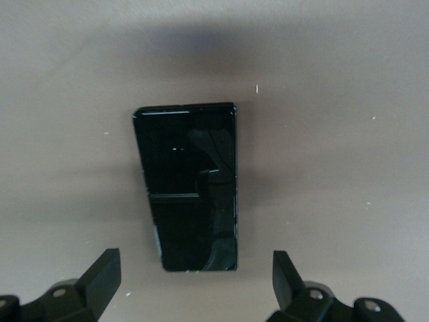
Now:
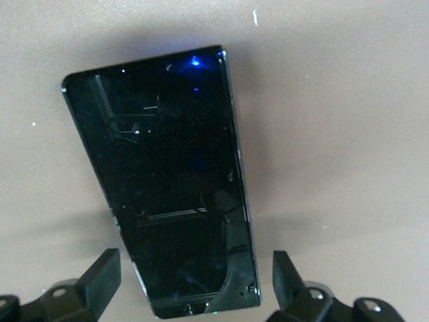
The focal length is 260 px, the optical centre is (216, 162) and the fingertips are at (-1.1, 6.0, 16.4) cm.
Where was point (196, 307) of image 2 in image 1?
[193, 267]
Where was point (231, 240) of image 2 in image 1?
[218, 226]
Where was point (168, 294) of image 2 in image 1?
[176, 255]
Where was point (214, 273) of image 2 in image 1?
[206, 245]
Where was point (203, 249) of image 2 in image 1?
[201, 228]
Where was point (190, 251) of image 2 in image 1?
[194, 227]
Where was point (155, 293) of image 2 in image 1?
[167, 253]
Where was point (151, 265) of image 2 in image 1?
[167, 233]
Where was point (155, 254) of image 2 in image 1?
[170, 226]
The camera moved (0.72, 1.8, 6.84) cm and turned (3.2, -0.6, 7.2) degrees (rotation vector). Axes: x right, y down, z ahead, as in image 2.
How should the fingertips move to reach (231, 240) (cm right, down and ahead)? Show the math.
In image 1: (218, 226)
Lens distortion: small
Without the rotation = (218, 226) rotated by (-3.2, 0.6, -7.2) degrees = (230, 241)
Shift in x = 230 − 231 = -1 px, too small to triangulate
Depth ≈ 14.5 cm
Right of the camera = (x − centre x) × depth ÷ focal length = (231 − 216) × 14.5 ÷ 260 = 0.8 cm
Down from the camera = (y − centre y) × depth ÷ focal length = (240 − 162) × 14.5 ÷ 260 = 4.3 cm
From the fingertips = (right, down, depth) − fingertips = (0.8, 4.3, 14.5) − (-1.1, 6.0, 16.4) = (1.9, -1.7, -1.9) cm
Between the fingers? maybe
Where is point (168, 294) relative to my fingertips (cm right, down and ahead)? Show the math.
In image 1: (176, 255)
Lens distortion: small
Without the rotation = (176, 255) rotated by (-3.2, 0.6, -7.2) degrees = (191, 276)
Shift in x = 191 − 168 = 23 px
Pixels from centre = 191 − 216 = -25 px
Depth = (focal length × move right − pixels from centre × move ahead) ÷ shift = (260 × 0.72 − (-25) × 6.84) ÷ 23 = (187.2 − (-171)) ÷ 23 = 358.2 ÷ 23 = 15.6 cm
Right of the camera = (x − centre x) × depth ÷ focal length = (168 − 216) × 15.6 ÷ 260 = -2.9 cm
Down from the camera = (y − centre y) × depth ÷ focal length = (294 − 162) × 15.6 ÷ 260 = 7.9 cm
From the fingertips = (right, down, depth) − fingertips = (-2.9, 7.9, 15.6) − (-1.1, 6.0, 16.4) = (-1.8, 1.9, -0.8) cm
Between the fingers? no
